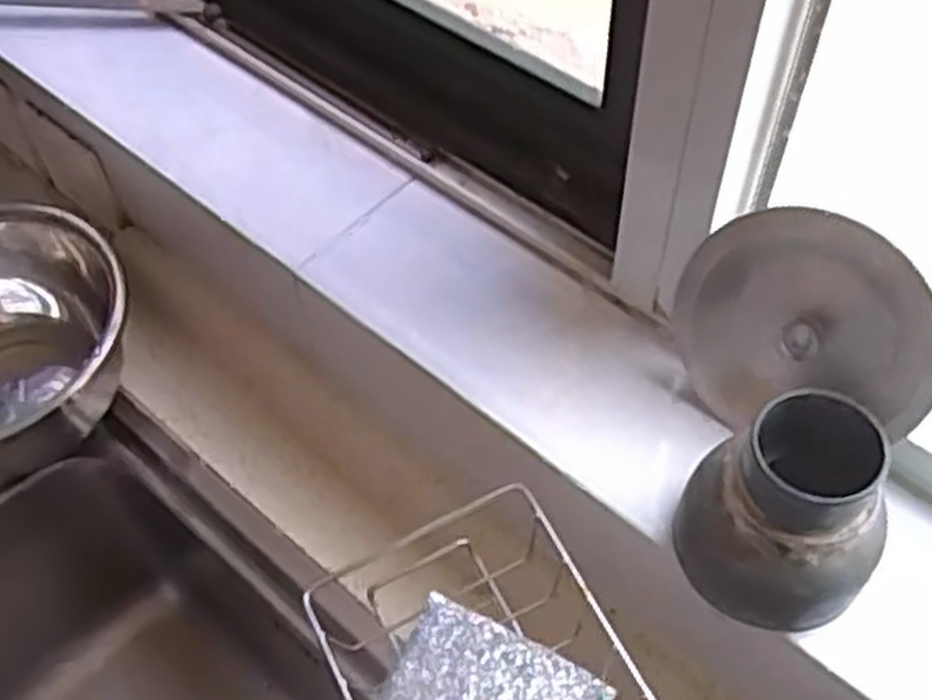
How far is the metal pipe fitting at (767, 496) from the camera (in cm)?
39.4
